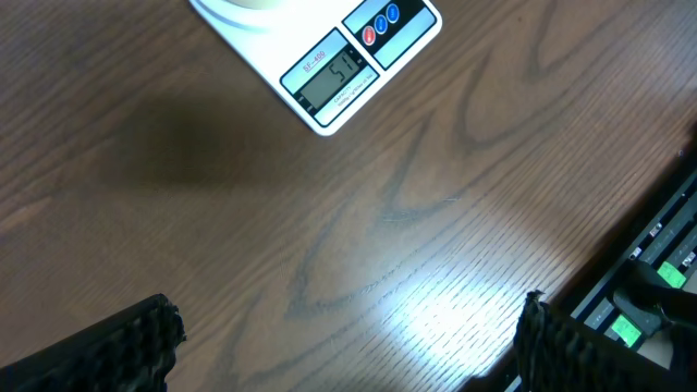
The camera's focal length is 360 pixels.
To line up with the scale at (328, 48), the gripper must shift left.
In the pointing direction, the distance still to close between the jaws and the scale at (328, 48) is 25.0 cm.
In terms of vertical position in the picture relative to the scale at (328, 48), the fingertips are further down.
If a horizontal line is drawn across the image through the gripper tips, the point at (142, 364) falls below it.
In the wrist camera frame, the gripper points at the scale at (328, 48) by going up.
